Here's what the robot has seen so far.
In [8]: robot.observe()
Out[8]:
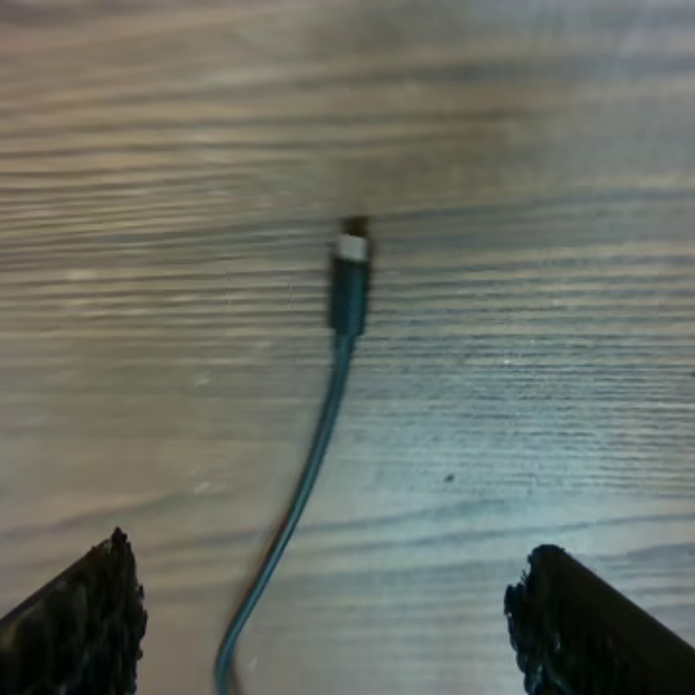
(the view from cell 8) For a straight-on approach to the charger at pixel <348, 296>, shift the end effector 1 mm to the right and 11 mm up.
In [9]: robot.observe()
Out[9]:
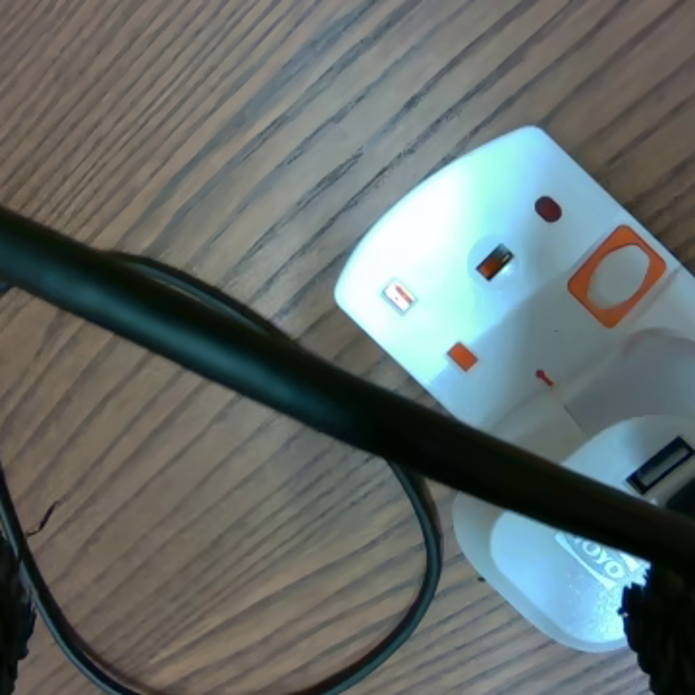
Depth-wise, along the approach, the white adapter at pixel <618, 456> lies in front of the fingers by 31 mm.
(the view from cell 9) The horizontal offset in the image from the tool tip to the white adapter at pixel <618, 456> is 54 mm to the right.
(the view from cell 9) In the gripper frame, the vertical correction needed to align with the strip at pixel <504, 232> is 34 mm up.
